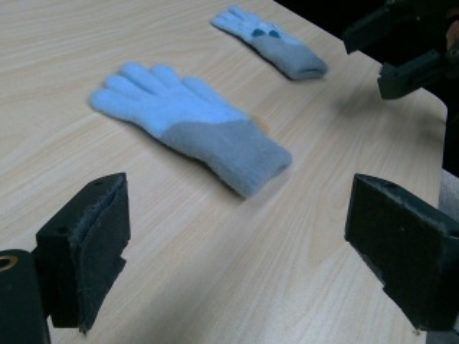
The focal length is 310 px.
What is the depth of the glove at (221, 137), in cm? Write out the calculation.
Real size ≈ 13.3 cm
Opposite edges: (114, 74), (280, 172)
Size in the image = √((280 - 114)² + (172 - 74)²) = 193 px
Depth = focal length · real size / size in the image = 310 · 13.3 / 193 = 21.4 cm
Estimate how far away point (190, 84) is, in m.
0.238
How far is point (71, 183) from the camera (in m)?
0.161
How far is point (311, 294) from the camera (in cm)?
16.1
